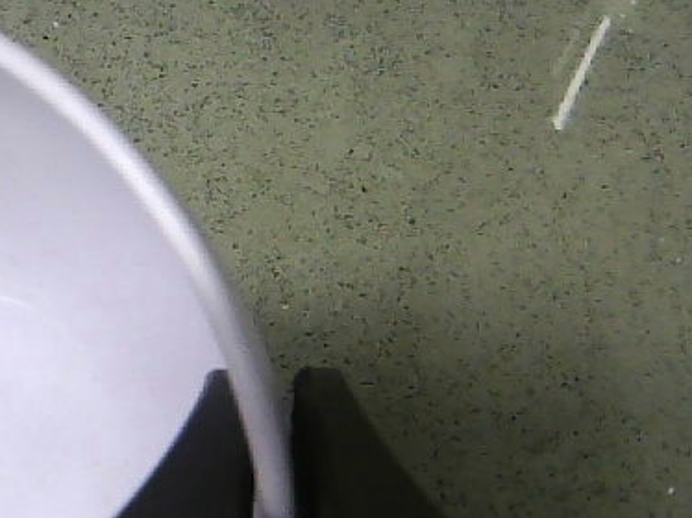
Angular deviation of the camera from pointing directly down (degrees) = 23
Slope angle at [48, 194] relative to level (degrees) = 64
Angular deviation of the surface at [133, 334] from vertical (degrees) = 39
